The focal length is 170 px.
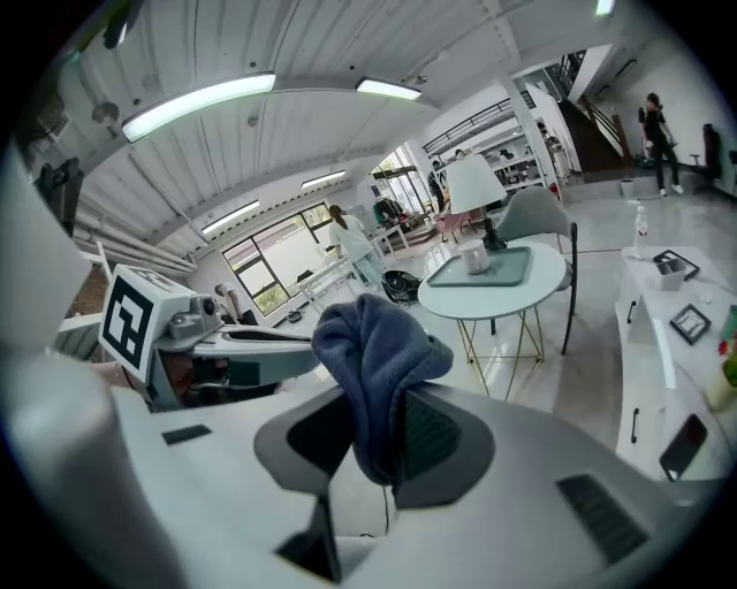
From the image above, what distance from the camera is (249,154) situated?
1.775 m

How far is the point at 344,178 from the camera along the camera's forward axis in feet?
14.630

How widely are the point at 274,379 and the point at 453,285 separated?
1.837 ft

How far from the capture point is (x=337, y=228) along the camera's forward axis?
8.002ft

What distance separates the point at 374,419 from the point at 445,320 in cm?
146.2

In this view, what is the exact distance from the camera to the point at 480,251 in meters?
0.483

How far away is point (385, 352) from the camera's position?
9.2 cm

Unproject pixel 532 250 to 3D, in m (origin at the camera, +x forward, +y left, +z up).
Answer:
(0.464, -0.541, 0.143)

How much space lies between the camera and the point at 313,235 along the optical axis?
456.0cm

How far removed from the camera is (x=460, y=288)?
1.702 feet

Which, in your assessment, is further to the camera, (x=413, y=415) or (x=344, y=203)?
(x=344, y=203)

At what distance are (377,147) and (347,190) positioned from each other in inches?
59.88

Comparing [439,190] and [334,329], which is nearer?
[334,329]

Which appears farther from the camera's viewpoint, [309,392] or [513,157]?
[513,157]

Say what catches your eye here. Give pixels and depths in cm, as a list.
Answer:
- dark blue cloth (374, 344): 9.4 cm

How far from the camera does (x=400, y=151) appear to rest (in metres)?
4.151

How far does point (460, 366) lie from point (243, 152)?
3393mm

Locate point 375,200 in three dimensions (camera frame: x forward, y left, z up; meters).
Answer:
(4.929, -0.068, 2.775)
